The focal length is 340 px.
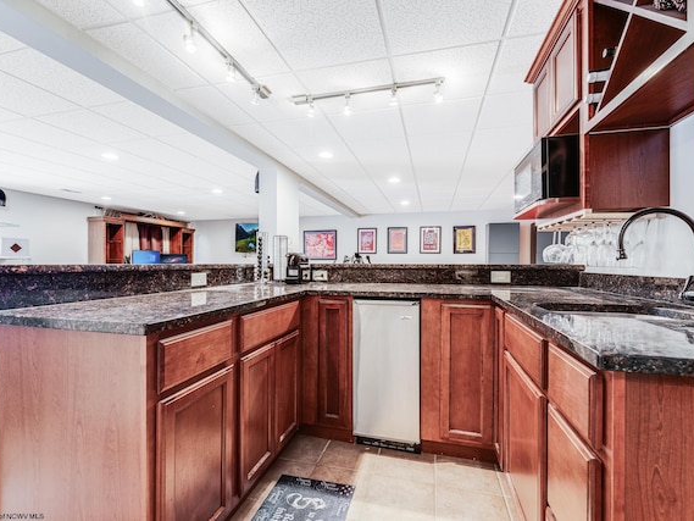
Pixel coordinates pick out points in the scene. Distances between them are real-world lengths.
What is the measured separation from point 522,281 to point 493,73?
1391 millimetres

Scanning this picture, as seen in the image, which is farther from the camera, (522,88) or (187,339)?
(522,88)

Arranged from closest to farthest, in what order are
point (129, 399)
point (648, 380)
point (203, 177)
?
point (648, 380) < point (129, 399) < point (203, 177)

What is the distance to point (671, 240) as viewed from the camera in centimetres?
142

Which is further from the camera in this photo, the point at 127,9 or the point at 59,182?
the point at 59,182

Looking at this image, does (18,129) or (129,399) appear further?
(18,129)

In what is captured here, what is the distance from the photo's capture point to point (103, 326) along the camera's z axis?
105 centimetres

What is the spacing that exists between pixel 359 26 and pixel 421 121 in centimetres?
130

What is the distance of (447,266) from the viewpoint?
2510 mm

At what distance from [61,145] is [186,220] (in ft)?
20.5

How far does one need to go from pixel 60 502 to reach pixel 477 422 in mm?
1813

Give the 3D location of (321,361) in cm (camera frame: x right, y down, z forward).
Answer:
(-15, 63, 212)

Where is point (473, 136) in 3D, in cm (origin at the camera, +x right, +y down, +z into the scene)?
(122, -119, 324)

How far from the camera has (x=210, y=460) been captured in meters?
1.29

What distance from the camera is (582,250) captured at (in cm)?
208

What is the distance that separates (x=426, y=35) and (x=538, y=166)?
907mm

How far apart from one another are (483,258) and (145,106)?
7.42 meters

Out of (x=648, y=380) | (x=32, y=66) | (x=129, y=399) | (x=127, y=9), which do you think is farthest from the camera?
(x=32, y=66)

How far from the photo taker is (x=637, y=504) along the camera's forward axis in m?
0.68

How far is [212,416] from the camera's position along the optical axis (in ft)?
4.29

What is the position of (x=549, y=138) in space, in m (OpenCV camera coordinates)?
(0.98, -0.59, 1.62)

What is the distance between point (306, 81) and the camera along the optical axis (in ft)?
7.49

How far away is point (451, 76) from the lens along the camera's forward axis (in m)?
2.19
